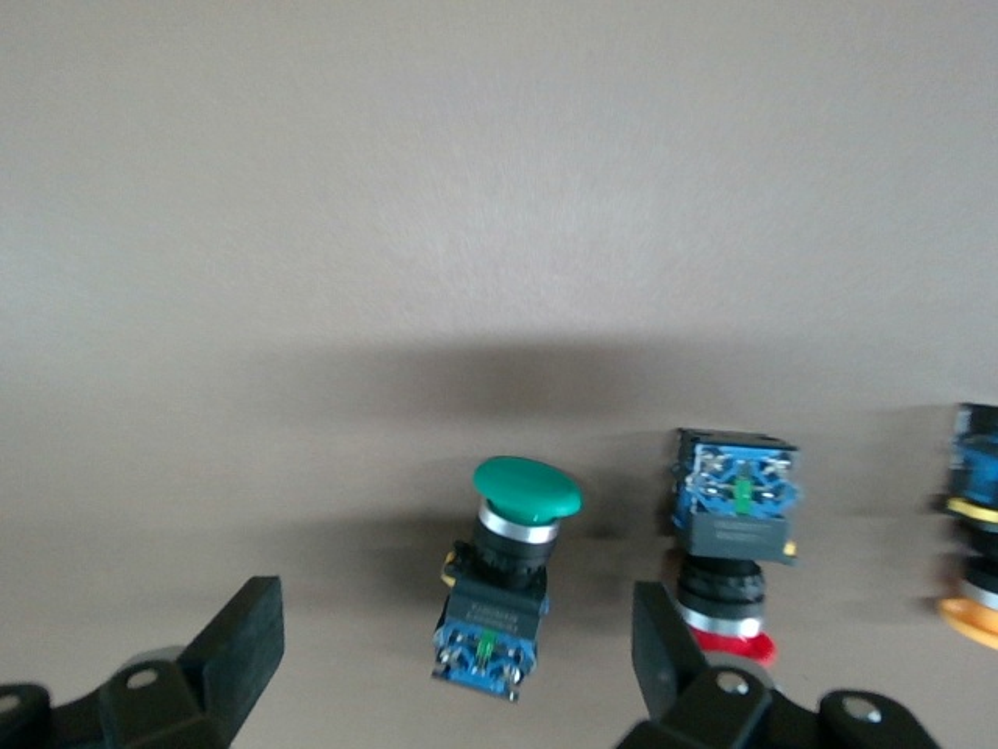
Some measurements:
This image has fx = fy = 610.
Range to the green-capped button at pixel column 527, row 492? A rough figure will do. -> approx. 8 in
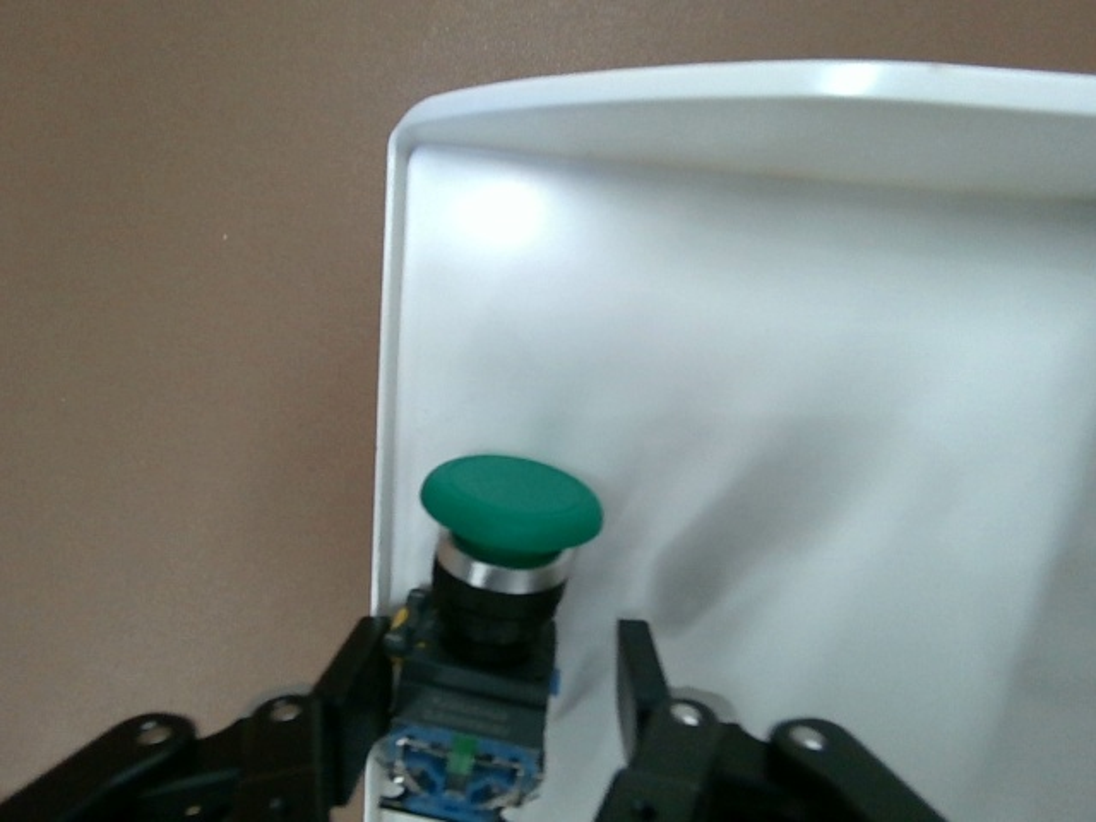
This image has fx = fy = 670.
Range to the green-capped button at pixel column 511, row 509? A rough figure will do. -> approx. 5 in
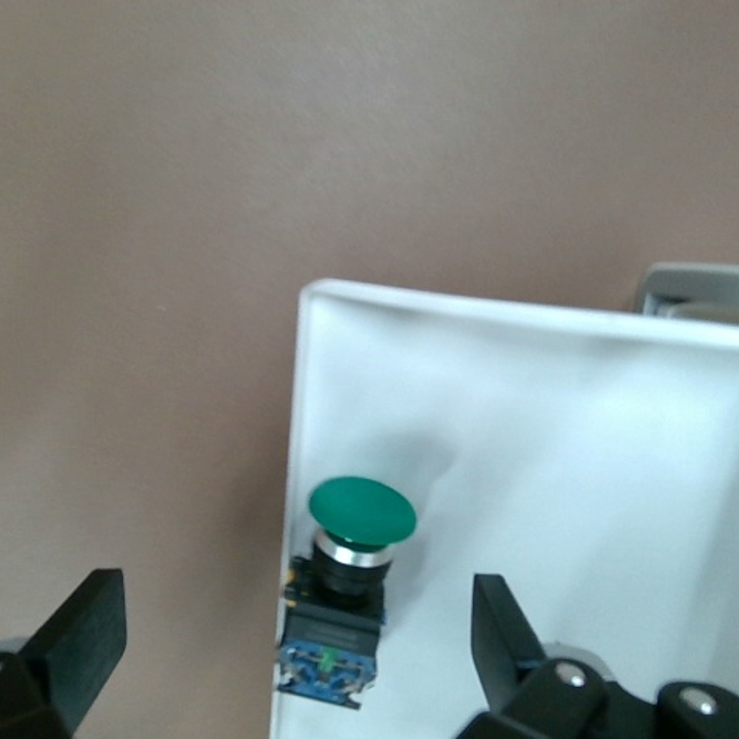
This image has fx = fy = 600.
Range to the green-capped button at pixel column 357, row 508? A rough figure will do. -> approx. 8 in
